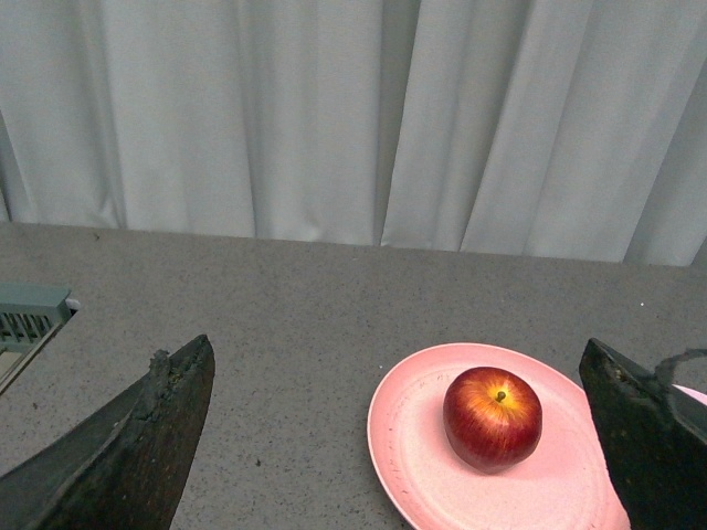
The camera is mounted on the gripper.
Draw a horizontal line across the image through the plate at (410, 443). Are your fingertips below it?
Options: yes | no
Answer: no
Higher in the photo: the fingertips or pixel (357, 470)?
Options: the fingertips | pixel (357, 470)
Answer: the fingertips
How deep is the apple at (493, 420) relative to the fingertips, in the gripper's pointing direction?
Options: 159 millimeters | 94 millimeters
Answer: 159 millimeters
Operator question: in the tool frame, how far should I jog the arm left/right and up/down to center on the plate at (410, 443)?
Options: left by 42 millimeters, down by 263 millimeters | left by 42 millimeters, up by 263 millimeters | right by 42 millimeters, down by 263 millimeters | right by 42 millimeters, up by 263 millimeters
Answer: right by 42 millimeters, down by 263 millimeters
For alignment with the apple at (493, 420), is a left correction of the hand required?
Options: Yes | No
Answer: No
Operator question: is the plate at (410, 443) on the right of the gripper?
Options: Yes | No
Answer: Yes
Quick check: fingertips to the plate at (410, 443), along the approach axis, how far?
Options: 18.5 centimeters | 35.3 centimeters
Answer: 18.5 centimeters
